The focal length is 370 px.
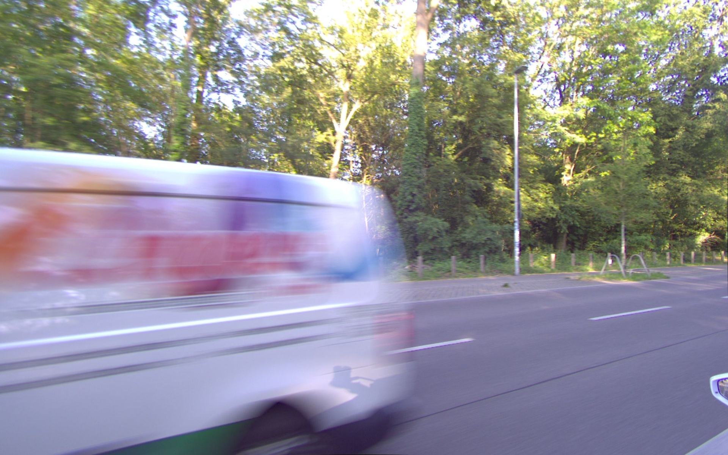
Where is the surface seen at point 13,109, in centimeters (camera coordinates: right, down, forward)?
(-984, -325, 1040)

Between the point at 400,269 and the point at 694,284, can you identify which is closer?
the point at 400,269

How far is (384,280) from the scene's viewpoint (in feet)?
6.98

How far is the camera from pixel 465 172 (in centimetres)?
2557

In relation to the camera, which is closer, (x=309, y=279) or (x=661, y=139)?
(x=309, y=279)

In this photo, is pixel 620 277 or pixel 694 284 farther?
pixel 620 277

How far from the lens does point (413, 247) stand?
2314mm

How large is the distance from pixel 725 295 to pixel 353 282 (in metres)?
12.7

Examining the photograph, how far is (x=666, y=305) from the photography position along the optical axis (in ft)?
27.7

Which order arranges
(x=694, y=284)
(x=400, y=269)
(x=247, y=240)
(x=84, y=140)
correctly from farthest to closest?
(x=84, y=140), (x=694, y=284), (x=400, y=269), (x=247, y=240)

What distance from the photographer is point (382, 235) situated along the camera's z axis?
7.28ft

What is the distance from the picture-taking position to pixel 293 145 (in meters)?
14.6

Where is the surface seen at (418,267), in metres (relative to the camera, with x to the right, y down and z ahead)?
(0.32, 0.22, 2.28)

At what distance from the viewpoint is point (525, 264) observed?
17538 millimetres

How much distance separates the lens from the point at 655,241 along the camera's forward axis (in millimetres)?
28028

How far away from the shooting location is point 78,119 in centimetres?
1116

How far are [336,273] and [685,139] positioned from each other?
30935mm

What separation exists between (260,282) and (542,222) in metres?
27.3

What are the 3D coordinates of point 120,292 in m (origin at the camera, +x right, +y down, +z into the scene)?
(-1.76, 0.42, 2.66)

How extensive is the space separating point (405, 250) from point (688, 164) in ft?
107

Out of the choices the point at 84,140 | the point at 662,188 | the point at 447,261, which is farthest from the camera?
the point at 662,188

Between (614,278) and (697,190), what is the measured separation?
17348 millimetres

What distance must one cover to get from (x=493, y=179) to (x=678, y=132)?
14.6 m
